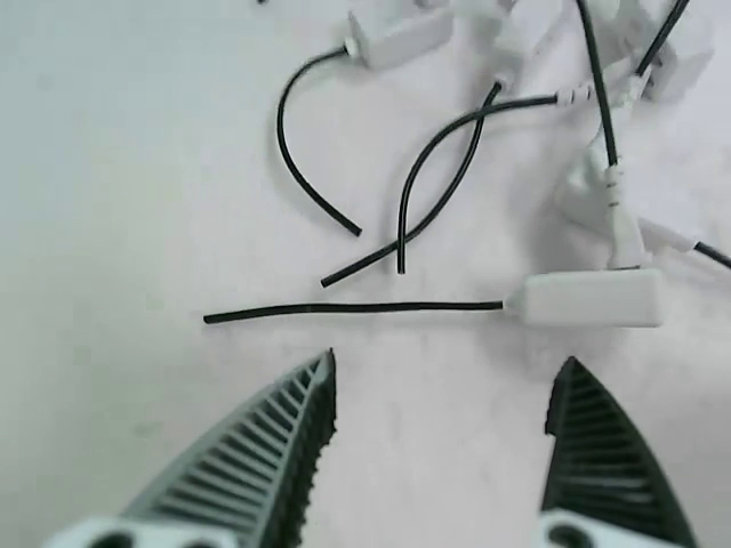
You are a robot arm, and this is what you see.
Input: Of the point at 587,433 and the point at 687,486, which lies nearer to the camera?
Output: point at 587,433
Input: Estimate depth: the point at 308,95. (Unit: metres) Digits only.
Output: 0.272
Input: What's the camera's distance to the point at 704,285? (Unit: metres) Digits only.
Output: 0.214
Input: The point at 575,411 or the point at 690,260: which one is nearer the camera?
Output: point at 575,411
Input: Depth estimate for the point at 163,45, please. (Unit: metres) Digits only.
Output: 0.296
